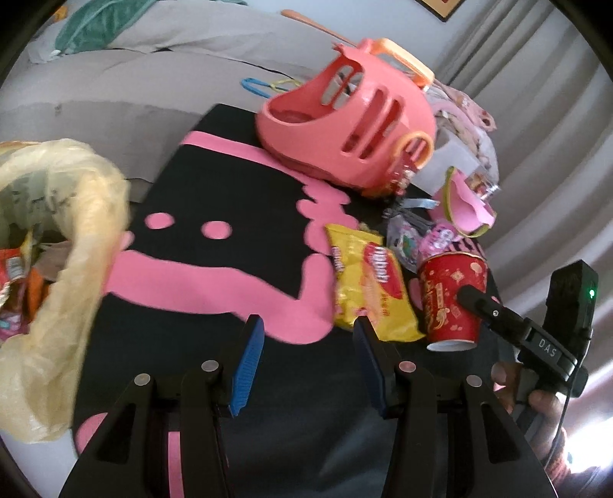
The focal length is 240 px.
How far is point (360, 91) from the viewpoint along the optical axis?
0.17 meters

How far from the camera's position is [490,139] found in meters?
0.57

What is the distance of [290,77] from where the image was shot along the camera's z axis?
30.21 inches

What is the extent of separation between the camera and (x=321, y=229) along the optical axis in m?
0.22

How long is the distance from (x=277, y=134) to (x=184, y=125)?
35.8cm

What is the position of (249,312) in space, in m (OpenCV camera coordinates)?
(-0.037, 0.034, 0.147)

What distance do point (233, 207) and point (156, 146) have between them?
18.18 inches

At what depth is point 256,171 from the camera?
0.729ft

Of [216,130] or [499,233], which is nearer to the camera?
[216,130]

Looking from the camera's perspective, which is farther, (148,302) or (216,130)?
(216,130)

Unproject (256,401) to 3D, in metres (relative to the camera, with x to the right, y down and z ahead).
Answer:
(-0.030, 0.083, 0.118)

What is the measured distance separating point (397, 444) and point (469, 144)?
84.7 cm

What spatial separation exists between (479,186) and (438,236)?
0.484ft

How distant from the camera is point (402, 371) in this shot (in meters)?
0.07

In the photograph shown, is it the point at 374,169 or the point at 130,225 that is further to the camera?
the point at 374,169

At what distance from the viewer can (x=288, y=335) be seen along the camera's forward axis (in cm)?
15.0

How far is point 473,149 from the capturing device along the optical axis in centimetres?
58.6
